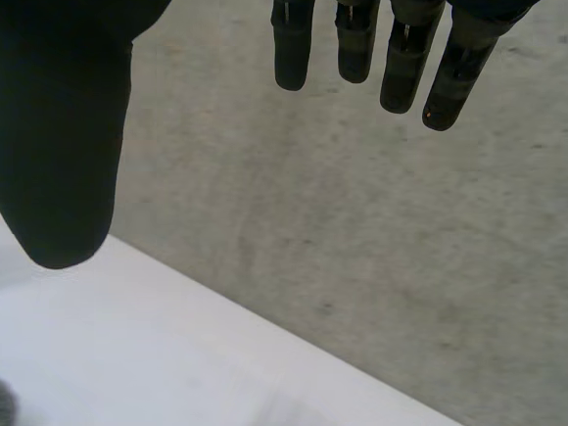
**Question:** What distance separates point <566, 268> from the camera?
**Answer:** Around 56.9 centimeters.

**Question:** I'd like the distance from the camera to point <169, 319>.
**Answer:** Around 60.7 centimeters.

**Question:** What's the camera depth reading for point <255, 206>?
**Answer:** Around 71.5 centimeters.

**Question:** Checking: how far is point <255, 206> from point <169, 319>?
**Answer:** Around 24.7 centimeters.

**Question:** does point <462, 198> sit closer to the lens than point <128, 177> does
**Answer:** Yes.

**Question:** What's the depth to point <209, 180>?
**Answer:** Around 74.1 centimeters.

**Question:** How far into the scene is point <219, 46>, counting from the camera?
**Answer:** Around 71.6 centimeters.

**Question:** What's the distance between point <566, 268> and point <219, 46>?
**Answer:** Around 68.0 centimeters.

